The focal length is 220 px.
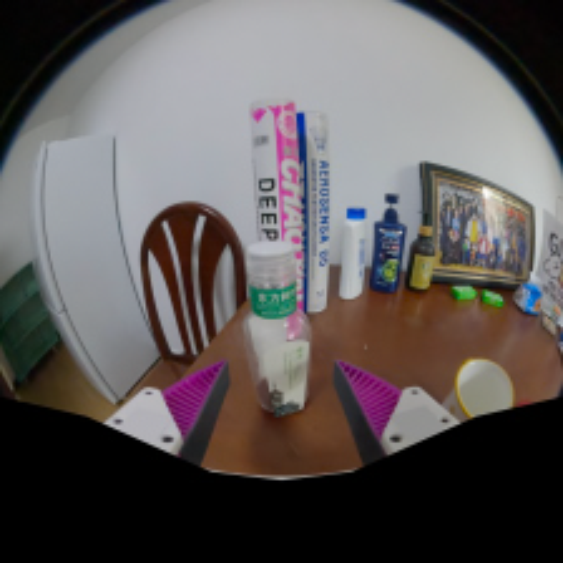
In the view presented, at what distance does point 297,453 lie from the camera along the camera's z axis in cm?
18.5

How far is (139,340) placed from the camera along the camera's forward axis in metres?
1.197

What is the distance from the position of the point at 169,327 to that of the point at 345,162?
1139mm

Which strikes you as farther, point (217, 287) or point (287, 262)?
point (217, 287)

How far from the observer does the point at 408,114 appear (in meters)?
0.420

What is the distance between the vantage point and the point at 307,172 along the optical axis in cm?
33.1

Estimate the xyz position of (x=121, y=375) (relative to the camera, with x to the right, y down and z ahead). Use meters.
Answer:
(-1.069, 0.634, 1.047)

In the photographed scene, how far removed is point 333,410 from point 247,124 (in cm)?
76.6

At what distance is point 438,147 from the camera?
0.434m

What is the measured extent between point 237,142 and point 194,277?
474 mm

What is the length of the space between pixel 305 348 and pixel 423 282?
17.30 inches

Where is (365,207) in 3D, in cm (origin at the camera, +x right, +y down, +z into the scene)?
(24.3, -21.4, 58.9)

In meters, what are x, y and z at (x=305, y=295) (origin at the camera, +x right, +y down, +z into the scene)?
(0.044, 0.029, 0.429)

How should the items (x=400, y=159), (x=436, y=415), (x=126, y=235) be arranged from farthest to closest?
(x=126, y=235)
(x=400, y=159)
(x=436, y=415)

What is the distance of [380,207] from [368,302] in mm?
302

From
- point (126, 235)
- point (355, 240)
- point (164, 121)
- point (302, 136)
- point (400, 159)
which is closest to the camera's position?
point (302, 136)

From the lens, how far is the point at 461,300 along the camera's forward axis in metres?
0.426

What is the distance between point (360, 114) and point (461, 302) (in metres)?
0.593

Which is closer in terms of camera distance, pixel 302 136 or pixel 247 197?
pixel 302 136

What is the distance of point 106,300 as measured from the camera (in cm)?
94.0

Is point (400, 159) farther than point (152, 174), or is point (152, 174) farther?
point (152, 174)

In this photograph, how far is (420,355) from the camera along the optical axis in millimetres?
300

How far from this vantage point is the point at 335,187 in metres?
0.589
